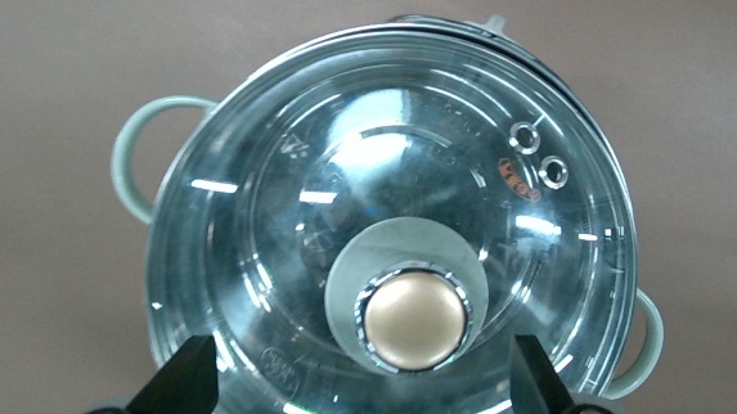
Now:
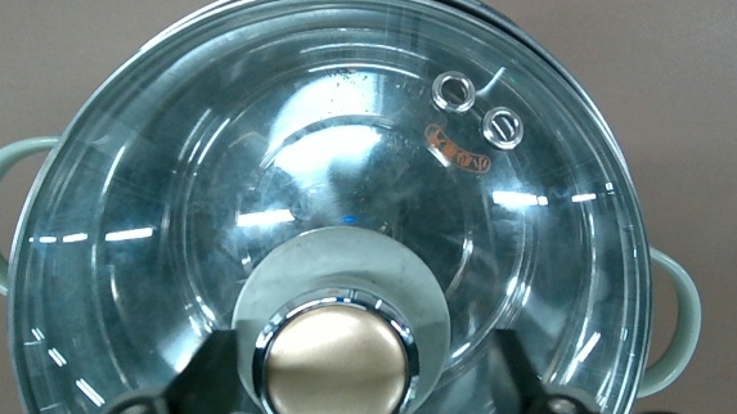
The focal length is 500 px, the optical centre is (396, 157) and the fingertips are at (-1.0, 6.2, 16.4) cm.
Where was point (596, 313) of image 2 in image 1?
[583, 326]
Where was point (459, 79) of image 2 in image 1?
[530, 129]
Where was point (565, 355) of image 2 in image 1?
[554, 351]
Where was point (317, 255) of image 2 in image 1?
[405, 235]
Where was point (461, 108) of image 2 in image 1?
[527, 151]
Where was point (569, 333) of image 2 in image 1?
[558, 334]
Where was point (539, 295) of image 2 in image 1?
[538, 299]
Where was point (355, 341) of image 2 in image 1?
[432, 300]
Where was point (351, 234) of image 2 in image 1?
[432, 226]
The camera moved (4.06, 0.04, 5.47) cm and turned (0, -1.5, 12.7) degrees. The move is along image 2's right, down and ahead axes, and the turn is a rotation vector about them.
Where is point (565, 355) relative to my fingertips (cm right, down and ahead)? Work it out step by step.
In image 1: (554, 351)
Lens distortion: small
With the camera's turn undone = (554, 351) rotated by (0, 1.5, -12.7) degrees = (608, 312)
Disparity in x = 608 - 565 = 43 px
Pixels from centre = 608 - 396 = 212 px
Depth = (focal length * move right - pixels from centre * move ahead) / disparity = (500 * 4.06 - 212 * 5.47) / 43 = (2030 - 1159.64) / 43 = 870.36 / 43 = 20.2 cm
Right of the camera = (x - centre x) * depth / focal length = (565 - 396) * 20.2 / 500 = 6.8 cm
Down from the camera = (y - centre y) * depth / focal length = (355 - 157) * 20.2 / 500 = 8.0 cm
From the fingertips = (right, down, depth) - fingertips = (6.8, 8.0, 20.2) - (-1.0, 6.2, 16.4) = (7.8, 1.8, 3.8) cm
Between the fingers? no
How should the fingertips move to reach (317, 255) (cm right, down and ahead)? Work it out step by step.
In image 1: (405, 235)
Lens distortion: small
With the camera's turn undone = (405, 235) rotated by (0, 1.5, -12.7) degrees = (435, 230)
Disparity in x = 435 - 317 = 118 px
Pixels from centre = 435 - 396 = 39 px
Depth = (focal length * move right - pixels from centre * move ahead) / disparity = (500 * 4.06 - 39 * 5.47) / 118 = (2030 - 213.33) / 118 = 1816.67 / 118 = 15.4 cm
Right of the camera = (x - centre x) * depth / focal length = (317 - 396) * 15.4 / 500 = -2.4 cm
Down from the camera = (y - centre y) * depth / focal length = (255 - 157) * 15.4 / 500 = 3.0 cm
From the fingertips = (right, down, depth) - fingertips = (-2.4, 3.0, 15.4) - (-1.0, 6.2, 16.4) = (-1.4, -3.2, -1.0) cm
Between the fingers? no
